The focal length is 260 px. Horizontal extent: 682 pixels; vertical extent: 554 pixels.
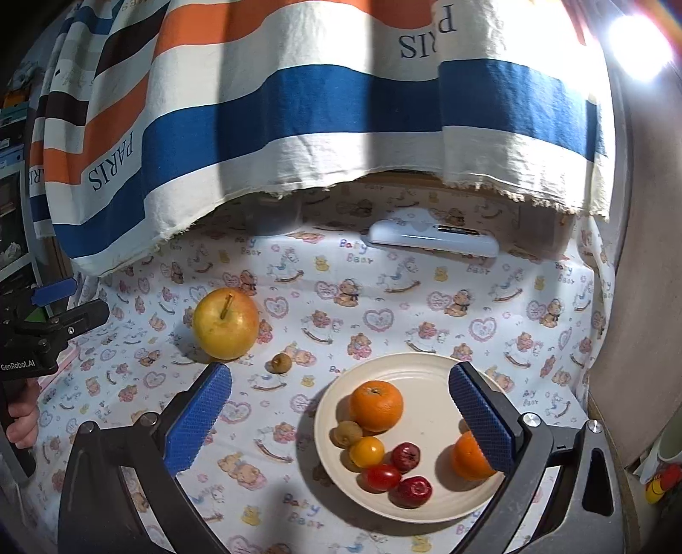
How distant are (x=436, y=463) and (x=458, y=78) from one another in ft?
1.083

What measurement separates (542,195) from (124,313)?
2.094 ft

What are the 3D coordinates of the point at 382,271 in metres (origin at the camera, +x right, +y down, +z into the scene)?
(0.044, -0.017, 0.279)

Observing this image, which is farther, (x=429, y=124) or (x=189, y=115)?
(x=429, y=124)

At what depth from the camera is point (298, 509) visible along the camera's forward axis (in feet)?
0.488

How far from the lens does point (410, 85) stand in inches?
8.73

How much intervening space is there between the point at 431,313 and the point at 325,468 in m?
0.204

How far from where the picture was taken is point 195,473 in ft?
0.535

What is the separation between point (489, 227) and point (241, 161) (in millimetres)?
328

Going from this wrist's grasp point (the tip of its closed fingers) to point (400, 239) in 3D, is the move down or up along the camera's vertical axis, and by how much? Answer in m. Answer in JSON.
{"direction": "up", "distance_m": 0.085}

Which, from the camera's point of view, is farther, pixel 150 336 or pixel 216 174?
pixel 150 336

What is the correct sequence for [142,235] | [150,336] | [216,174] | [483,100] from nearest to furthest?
[483,100]
[216,174]
[142,235]
[150,336]

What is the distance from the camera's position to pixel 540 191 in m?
0.159

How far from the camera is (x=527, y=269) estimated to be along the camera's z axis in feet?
0.801

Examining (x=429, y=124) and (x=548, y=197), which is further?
(x=429, y=124)

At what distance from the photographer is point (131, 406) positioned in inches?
8.34

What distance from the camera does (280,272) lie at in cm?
30.5

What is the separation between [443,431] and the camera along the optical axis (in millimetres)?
209

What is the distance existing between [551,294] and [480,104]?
23.2cm

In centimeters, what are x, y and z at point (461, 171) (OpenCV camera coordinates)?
(10.1, -9.7, 18.7)

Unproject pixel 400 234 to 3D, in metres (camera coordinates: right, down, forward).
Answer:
(0.060, -0.053, 0.257)

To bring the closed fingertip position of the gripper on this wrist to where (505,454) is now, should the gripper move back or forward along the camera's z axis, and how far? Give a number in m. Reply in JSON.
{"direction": "back", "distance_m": 0.075}

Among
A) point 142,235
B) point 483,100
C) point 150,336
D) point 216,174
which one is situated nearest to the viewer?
point 483,100

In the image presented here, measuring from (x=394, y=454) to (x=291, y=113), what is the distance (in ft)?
0.939

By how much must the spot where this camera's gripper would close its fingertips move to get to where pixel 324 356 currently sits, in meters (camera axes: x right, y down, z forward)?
(-0.022, 0.050, 0.191)

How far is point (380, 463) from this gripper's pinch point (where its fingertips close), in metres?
0.119

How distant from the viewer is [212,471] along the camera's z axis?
16.9 centimetres
